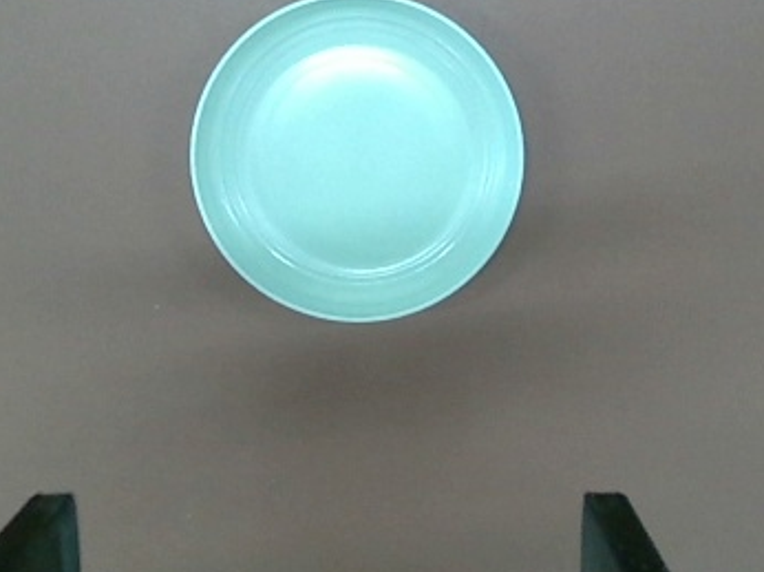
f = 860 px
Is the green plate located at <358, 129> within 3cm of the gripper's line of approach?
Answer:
No.
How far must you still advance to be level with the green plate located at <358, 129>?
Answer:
36.5cm.
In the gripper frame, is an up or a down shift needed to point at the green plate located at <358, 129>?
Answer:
Up.
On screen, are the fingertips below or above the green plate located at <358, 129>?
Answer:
Below.
